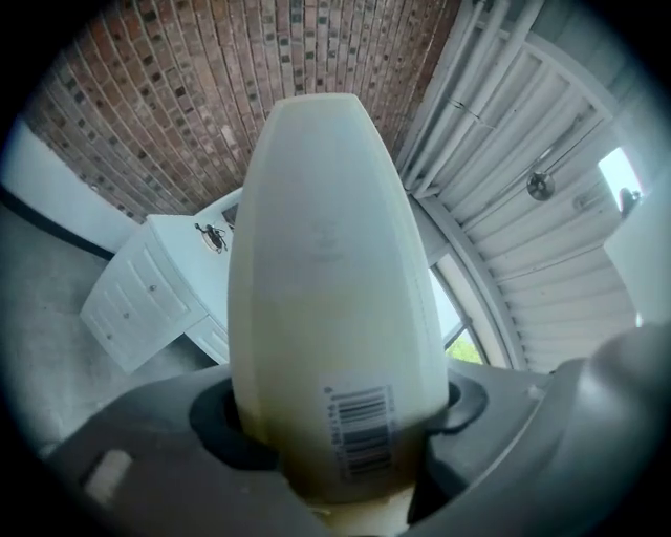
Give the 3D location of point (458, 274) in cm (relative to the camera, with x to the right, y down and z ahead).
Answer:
(136.1, 4.2, 153.9)

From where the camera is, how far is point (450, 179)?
135.5 centimetres

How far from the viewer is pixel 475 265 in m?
1.401

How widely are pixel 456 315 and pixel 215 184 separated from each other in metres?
2.675

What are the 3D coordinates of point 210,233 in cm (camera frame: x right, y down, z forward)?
(-64.4, -18.8, 65.8)

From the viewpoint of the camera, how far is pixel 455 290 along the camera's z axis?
1.671 meters

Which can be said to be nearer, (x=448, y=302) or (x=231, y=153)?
(x=231, y=153)

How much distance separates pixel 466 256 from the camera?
4.747 ft

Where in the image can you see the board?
(326, 262)

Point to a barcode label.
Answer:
[356,431]

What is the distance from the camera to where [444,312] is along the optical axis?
1715mm

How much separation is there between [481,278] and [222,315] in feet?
7.095

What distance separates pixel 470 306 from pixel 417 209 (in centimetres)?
132.7

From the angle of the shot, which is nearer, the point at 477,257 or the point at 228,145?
the point at 228,145

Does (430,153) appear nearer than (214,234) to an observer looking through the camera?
No

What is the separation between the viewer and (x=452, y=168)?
4.128ft

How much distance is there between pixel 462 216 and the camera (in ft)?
4.792

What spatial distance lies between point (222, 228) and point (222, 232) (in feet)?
0.112

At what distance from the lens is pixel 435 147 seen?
1.010 metres
